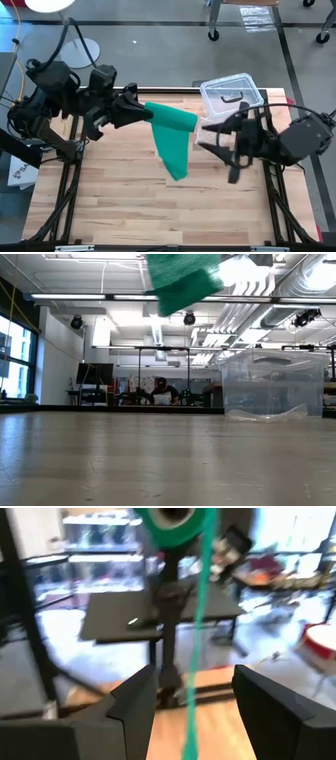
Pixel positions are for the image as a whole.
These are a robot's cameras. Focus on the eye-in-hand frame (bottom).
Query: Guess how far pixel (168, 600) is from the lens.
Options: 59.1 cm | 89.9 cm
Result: 59.1 cm
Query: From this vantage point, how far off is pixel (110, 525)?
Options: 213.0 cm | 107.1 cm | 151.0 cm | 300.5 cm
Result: 300.5 cm
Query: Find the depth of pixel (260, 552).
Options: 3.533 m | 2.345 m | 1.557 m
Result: 3.533 m
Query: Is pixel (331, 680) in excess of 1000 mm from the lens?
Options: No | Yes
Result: Yes
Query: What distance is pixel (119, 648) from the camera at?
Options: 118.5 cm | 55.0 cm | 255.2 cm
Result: 255.2 cm
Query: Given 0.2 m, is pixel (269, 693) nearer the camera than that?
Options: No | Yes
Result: Yes
